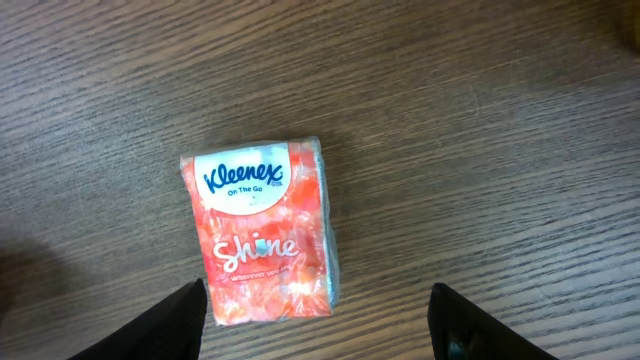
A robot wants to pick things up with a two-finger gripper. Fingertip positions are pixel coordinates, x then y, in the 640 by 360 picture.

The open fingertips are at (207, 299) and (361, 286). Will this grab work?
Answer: Yes

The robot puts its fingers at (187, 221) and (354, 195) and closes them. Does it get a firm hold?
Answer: Yes

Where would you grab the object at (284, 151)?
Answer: [[190, 234], [358, 213]]

